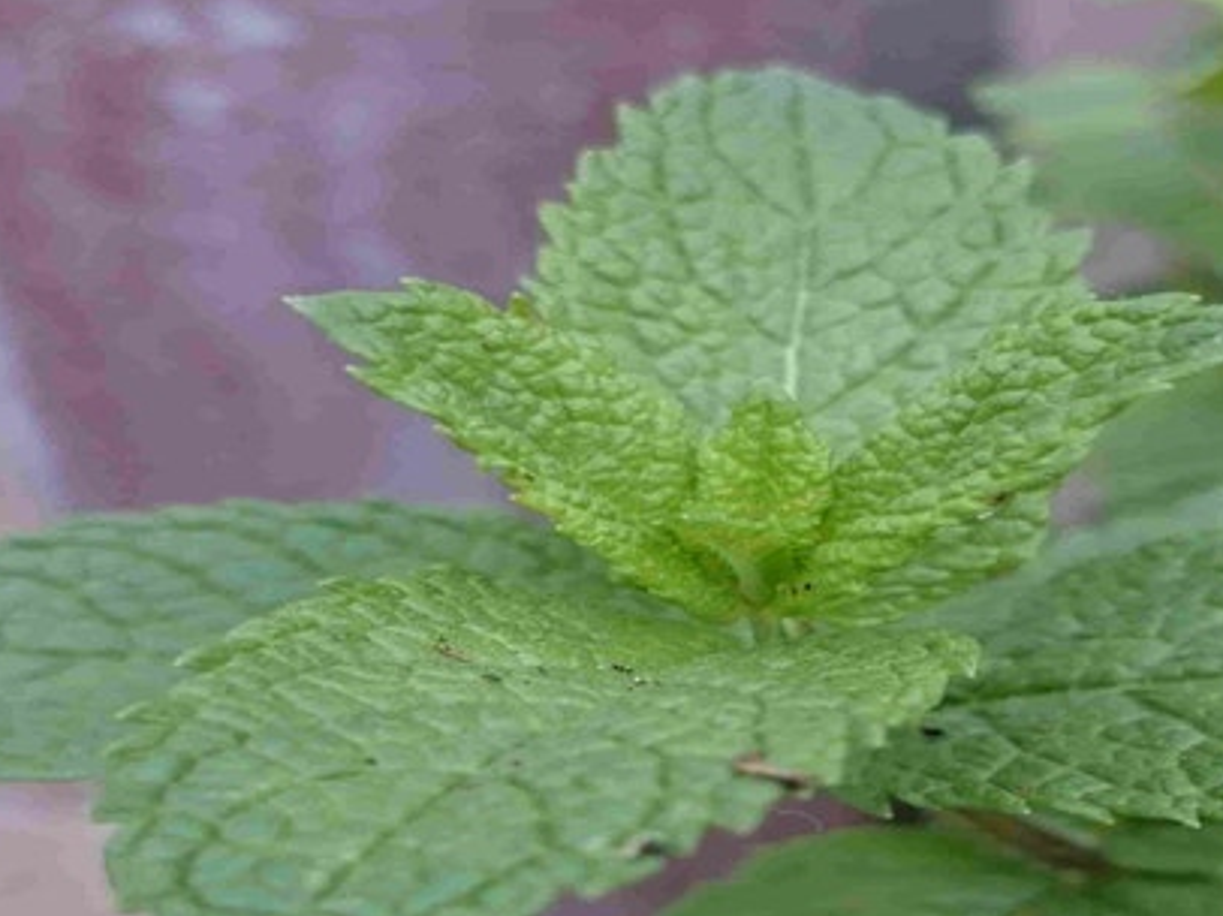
Under 230 millimeters from the camera, the green leaf at pixel (x=462, y=769)?
1: Yes
2: No
1
The surface at (x=284, y=91) further away than the surface at (x=700, y=191)?
1: No
2: Yes
2
Distance, the green leaf at pixel (x=462, y=769) to the leaf pair at pixel (x=787, y=354)?
1: 7 millimeters
2: 22 millimeters
3: 40 millimeters
4: 13 millimeters
3
